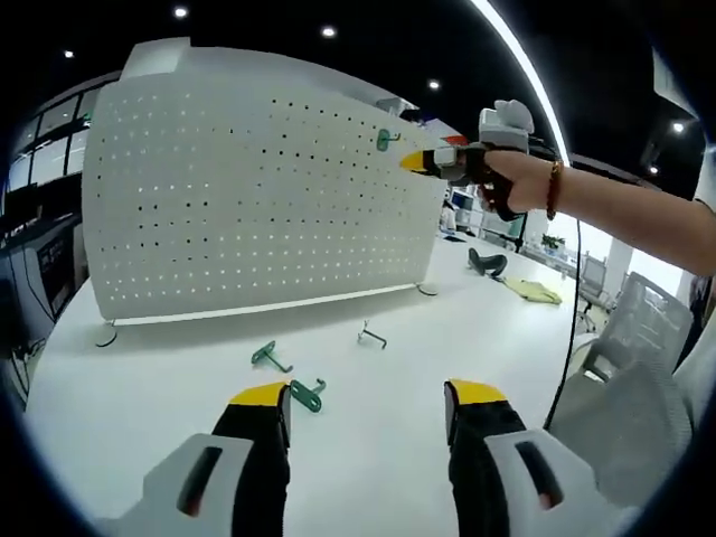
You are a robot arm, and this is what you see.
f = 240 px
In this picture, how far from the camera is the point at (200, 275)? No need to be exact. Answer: about 29 cm
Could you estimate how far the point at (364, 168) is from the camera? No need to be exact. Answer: about 38 cm
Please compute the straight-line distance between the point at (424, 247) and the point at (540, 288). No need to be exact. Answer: about 60 cm
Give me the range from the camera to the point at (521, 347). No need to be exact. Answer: about 39 cm
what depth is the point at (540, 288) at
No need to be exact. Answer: about 75 cm
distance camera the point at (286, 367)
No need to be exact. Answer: about 27 cm
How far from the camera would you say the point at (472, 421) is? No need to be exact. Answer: about 7 cm
